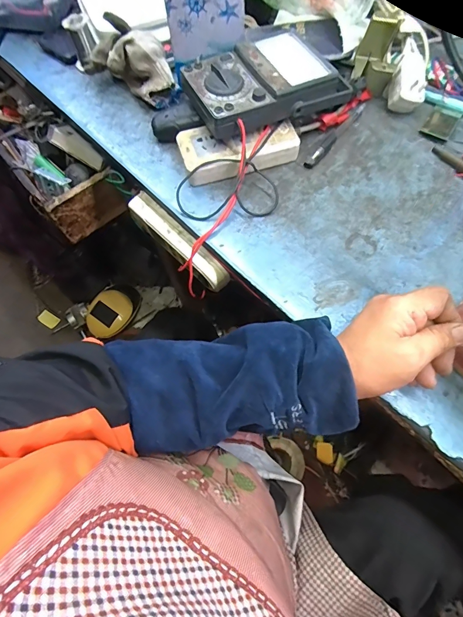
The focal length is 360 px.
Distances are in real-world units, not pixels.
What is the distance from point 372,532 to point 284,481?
113 mm

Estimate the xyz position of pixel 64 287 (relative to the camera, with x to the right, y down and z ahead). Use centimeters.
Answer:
(-57.9, -7.2, 124.1)

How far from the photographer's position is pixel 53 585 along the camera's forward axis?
15.8cm

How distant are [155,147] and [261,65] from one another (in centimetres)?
17.1

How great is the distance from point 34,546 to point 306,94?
488 mm

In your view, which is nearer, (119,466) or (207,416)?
(119,466)

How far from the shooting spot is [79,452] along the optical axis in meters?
0.226

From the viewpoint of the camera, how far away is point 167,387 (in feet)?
1.049

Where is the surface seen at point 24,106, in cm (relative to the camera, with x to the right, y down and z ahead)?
(-37.7, -36.9, 65.4)

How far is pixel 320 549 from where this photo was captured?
0.427 meters

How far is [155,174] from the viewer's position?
1.581 feet

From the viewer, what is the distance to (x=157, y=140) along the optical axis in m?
0.505

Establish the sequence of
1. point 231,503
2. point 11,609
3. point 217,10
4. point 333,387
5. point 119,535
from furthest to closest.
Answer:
point 217,10 → point 231,503 → point 333,387 → point 119,535 → point 11,609

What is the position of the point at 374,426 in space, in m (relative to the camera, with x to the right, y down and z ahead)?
(0.423, 0.349, 1.059)

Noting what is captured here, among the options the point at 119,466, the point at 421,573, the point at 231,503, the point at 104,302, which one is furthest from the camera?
the point at 104,302

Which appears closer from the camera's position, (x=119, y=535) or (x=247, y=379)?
(x=119, y=535)

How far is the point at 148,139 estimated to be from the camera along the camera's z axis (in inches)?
19.87

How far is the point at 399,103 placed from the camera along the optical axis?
48.5 centimetres

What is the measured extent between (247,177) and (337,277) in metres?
0.181

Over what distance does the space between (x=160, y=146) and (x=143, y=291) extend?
0.738m

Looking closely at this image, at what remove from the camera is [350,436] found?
1.088m

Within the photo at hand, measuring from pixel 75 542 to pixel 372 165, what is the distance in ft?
1.631

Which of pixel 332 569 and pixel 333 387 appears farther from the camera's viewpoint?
pixel 332 569
